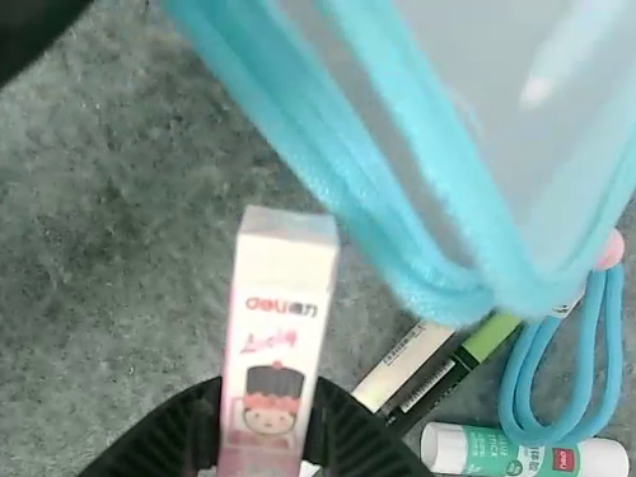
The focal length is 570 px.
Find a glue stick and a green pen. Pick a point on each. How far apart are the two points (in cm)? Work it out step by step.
Glue stick: at (523, 456), depth ≈ 23.0 cm
Green pen: at (477, 342), depth ≈ 22.6 cm
Gap across the image ≈ 4.9 cm
Depth gap = 23.0 - 22.6 = 0.4 cm
Total distance = sqrt(gap across the image^2 + depth gap^2) = sqrt(4.9^2 + 0.4^2) = 4.9 cm
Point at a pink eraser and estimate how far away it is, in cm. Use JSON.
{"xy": [276, 342], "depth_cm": 11.5}
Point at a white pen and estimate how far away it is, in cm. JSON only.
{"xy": [402, 364], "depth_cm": 22.2}
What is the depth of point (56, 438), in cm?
22.6
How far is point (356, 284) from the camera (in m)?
0.221
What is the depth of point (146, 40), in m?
0.194
